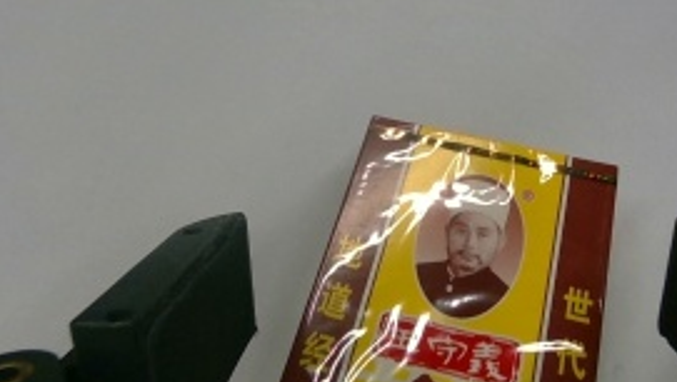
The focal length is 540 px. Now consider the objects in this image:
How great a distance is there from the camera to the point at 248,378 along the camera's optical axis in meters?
0.129

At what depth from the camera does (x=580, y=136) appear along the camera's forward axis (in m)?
0.148

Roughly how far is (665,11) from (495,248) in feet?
0.379

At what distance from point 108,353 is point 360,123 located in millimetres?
106

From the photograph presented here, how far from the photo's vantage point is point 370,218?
118 mm

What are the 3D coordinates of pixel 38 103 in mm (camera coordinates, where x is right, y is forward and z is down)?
(-89, 176, -26)

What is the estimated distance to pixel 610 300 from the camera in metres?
0.126

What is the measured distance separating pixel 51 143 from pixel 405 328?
121 millimetres

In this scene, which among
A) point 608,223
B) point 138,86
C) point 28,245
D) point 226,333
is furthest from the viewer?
point 138,86

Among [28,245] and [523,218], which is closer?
[523,218]

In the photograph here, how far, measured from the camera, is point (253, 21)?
183mm

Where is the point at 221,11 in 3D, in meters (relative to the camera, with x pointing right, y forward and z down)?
(-0.038, 0.186, -0.059)

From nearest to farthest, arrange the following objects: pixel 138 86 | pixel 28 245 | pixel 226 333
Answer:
1. pixel 226 333
2. pixel 28 245
3. pixel 138 86

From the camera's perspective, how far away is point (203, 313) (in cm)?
8.0

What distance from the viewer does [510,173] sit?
11.9 cm

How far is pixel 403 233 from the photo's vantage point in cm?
11.6

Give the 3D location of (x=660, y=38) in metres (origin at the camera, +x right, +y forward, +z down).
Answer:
(0.101, 0.161, -0.048)

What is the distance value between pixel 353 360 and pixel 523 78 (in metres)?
0.102

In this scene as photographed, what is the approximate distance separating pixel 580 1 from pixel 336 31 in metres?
0.081

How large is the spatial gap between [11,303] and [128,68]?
76 mm

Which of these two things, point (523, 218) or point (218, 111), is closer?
point (523, 218)

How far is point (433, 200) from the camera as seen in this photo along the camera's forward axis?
11.8 cm
